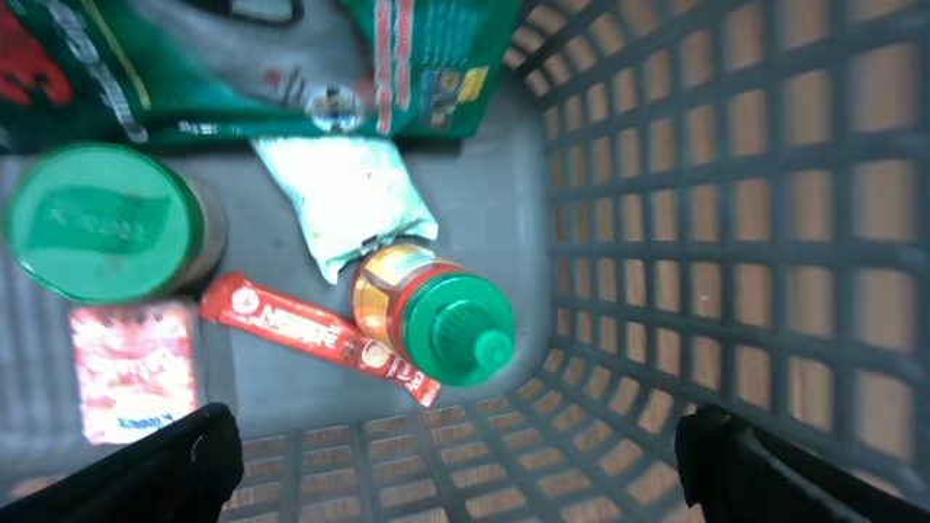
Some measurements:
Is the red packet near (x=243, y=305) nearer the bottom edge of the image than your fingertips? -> no
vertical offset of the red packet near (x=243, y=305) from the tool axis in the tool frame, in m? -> down: 0.07 metres
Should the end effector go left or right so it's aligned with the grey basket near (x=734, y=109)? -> right
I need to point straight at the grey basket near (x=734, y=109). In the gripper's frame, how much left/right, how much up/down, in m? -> right: 0.11 metres and up: 0.04 metres
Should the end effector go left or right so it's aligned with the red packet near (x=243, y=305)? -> left
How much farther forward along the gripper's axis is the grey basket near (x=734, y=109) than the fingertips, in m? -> 0.13 metres
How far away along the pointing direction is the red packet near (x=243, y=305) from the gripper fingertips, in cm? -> 17 centimetres
